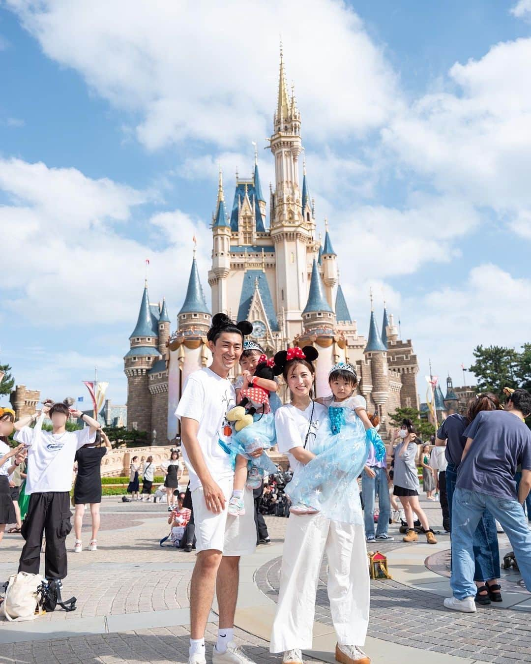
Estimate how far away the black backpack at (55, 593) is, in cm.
471.9
